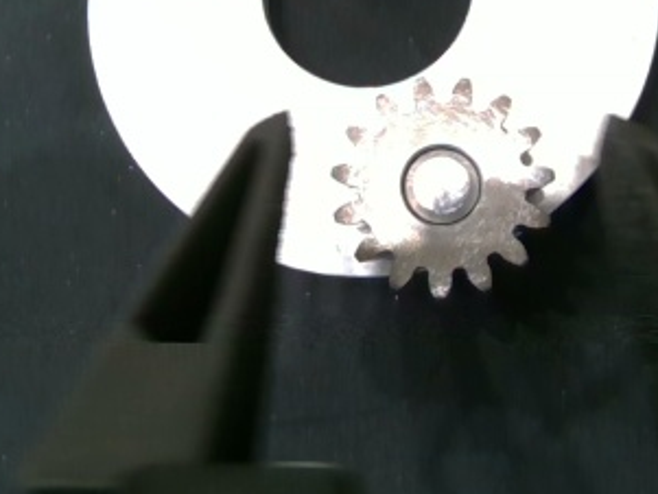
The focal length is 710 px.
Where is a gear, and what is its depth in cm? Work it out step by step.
Location: (442, 178)
Opposite edges: (348, 187), (543, 187)
Span in the image = 543 − 348 = 195 px
Physical span ≈ 3.8 cm
Distance from the camera = focal length × physical span / span in the image = 710 × 3.8 / 195 = 13.8 cm
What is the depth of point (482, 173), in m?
0.137
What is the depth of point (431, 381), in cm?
16.5
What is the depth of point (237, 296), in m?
0.086
